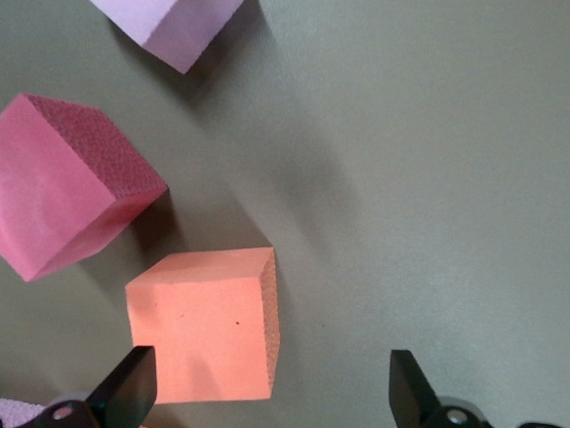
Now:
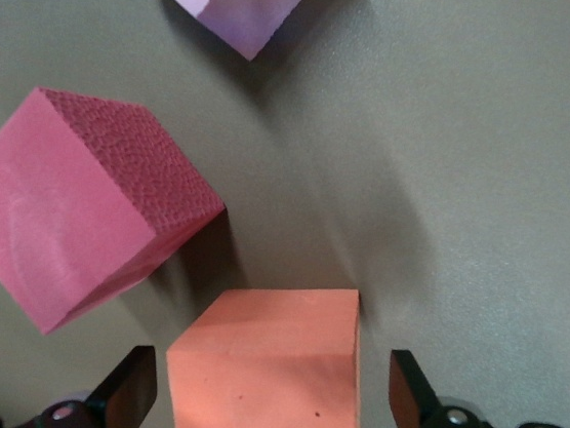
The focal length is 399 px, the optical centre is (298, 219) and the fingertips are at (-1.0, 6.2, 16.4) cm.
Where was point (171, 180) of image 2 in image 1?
[124, 164]
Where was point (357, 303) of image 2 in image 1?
[271, 255]
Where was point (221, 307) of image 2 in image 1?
[167, 262]
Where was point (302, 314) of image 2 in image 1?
[228, 262]
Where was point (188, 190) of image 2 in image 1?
[137, 172]
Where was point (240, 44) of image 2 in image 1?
[175, 62]
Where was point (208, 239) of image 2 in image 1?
[155, 214]
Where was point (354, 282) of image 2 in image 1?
[270, 242]
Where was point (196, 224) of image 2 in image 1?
[145, 197]
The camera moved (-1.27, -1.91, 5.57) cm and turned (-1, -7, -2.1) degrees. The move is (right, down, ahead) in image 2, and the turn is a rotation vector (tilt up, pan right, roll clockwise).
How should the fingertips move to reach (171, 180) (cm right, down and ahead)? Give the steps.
Match in image 1: (124, 164)
Lens distortion: small
With the camera's turn undone = (124, 164) rotated by (1, 7, 2.1) degrees = (181, 154)
Shift in y = 154 − 180 = -26 px
Pixels from centre = 154 − 219 = -65 px
Depth = (focal length × move down − pixels from centre × move ahead) / shift = (399 × (-1.91) − (-65) × 5.57) / (-26) = (-762.09 − (-362.05)) / (-26) = -400.04 / (-26) = 15.4 cm
Right of the camera = (x − centre x) × depth / focal length = (171 − 298) × 15.4 / 399 = -4.9 cm
Down from the camera = (y − centre y) × depth / focal length = (180 − 219) × 15.4 / 399 = -1.5 cm
Offset = (right, down, depth) − fingertips = (-4.9, -1.5, 15.4) − (-1.0, 6.2, 16.4) = (-3.9, -7.7, -1.0) cm
Is that point where the fingertips would close? no
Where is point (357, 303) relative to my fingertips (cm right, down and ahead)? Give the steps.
Match in image 1: (271, 255)
Lens distortion: small
With the camera's turn undone = (271, 255) rotated by (1, 7, 2.1) degrees = (319, 248)
Shift in y = 248 − 303 = -55 px
Pixels from centre = 248 − 219 = 29 px
Depth = (focal length × move down − pixels from centre × move ahead) / shift = (399 × (-1.91) − 29 × 5.57) / (-55) = (-762.09 − 161.53) / (-55) = -923.62 / (-55) = 16.8 cm
Right of the camera = (x − centre x) × depth / focal length = (357 − 298) × 16.8 / 399 = 2.5 cm
Down from the camera = (y − centre y) × depth / focal length = (303 − 219) × 16.8 / 399 = 3.5 cm
Offset = (right, down, depth) − fingertips = (2.5, 3.5, 16.8) − (-1.0, 6.2, 16.4) = (3.5, -2.7, 0.4) cm
Is that point where the fingertips would close? no
